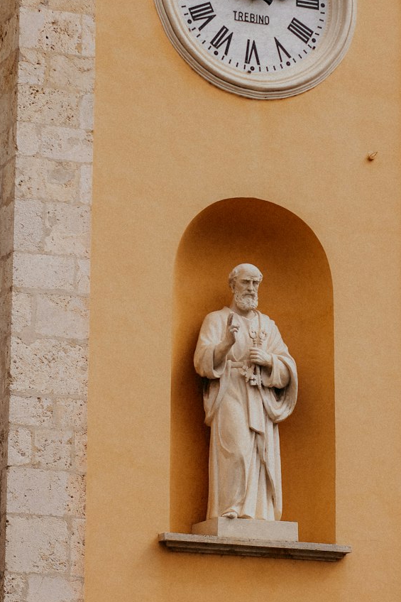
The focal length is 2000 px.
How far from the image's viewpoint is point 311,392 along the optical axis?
49.2 ft

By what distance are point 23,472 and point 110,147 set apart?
248 cm

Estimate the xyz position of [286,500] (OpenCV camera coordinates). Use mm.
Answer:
(640, 1483, 14954)

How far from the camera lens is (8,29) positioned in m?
14.5

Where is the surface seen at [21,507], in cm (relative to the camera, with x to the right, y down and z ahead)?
(-121, 139, 1353)

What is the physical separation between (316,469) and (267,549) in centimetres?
95

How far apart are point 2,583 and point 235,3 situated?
481 centimetres

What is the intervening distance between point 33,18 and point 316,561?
14.4 feet

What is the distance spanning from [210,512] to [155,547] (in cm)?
63

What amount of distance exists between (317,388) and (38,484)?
2.46 meters

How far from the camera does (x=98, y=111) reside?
1445cm

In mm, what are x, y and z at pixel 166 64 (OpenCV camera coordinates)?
(-253, -1749, 14784)

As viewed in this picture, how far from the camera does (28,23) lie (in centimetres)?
1433

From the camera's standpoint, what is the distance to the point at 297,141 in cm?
1508

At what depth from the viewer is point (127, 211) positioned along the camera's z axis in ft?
47.2

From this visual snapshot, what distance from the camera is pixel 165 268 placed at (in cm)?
1442

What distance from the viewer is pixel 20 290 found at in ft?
45.5

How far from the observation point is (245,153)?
1489 cm
